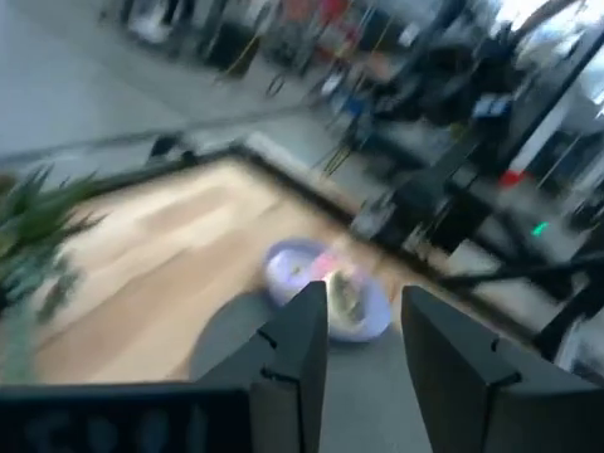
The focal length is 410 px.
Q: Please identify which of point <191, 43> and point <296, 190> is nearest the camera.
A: point <296, 190>
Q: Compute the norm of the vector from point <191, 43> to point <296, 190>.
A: 3.30 m
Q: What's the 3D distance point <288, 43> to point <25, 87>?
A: 2.44 m
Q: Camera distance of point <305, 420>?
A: 0.06 m
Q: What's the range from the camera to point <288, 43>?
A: 3.91 m
